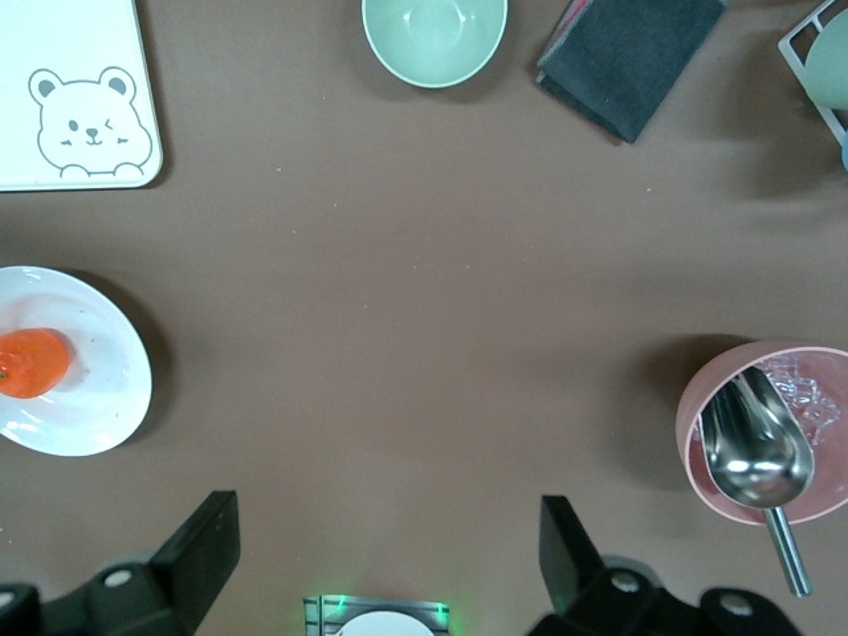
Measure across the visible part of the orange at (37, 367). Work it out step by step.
Actual size ≈ 7.3 cm
Opposite edges: (37, 329), (37, 396)
Apparent size = 396 − 329 = 67 px
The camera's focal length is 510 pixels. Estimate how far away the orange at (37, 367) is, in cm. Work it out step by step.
Distance = focal length × actual size ÷ apparent size = 510 × 7.3 ÷ 67 = 55.6 cm
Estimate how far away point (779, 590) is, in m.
0.66
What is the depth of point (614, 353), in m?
0.57
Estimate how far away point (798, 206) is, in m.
0.51
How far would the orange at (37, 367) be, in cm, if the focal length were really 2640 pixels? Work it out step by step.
Distance = focal length × actual size ÷ apparent size = 2640 × 7.3 ÷ 67 = 287.6 cm
